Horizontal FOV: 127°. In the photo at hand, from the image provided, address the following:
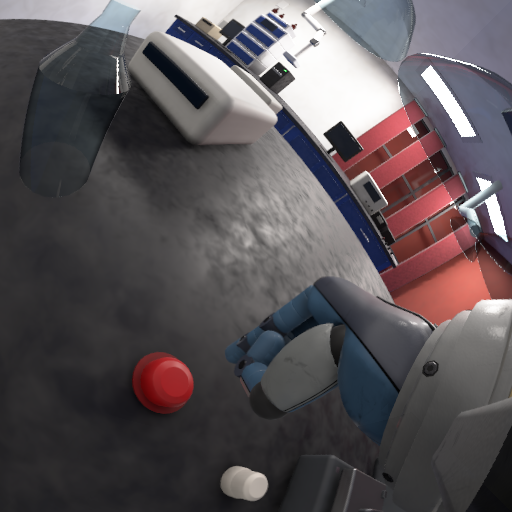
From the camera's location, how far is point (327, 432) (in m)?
0.338

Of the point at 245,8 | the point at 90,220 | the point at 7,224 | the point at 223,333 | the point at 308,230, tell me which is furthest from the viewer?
the point at 245,8

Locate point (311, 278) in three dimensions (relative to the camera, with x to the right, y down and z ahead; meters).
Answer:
(0.145, 0.059, 0.588)

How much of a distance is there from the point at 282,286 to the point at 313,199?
2.179ft

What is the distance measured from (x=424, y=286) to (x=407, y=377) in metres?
5.894

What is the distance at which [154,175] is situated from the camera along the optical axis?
1.138ft

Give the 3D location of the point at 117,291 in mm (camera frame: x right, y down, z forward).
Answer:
(-153, 39, 221)

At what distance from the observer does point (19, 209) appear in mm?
156

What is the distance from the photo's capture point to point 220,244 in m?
0.390

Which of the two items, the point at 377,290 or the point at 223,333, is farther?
the point at 377,290

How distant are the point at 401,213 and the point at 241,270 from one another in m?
4.764

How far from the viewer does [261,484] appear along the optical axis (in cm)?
16.6

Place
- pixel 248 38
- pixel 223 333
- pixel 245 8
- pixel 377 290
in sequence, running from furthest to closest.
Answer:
pixel 245 8 → pixel 248 38 → pixel 377 290 → pixel 223 333

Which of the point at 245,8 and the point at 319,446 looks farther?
the point at 245,8

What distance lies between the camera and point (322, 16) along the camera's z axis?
2.918 m

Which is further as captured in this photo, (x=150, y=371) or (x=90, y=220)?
(x=90, y=220)

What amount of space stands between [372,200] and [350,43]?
366.9 centimetres

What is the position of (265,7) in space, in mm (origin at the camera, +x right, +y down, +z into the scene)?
(224, -5849, 3139)

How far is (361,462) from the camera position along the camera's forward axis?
1.161 feet

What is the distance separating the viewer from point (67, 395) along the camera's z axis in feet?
0.423

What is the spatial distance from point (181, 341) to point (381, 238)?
10.919 ft

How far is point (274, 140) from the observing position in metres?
1.080

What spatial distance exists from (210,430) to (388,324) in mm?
253
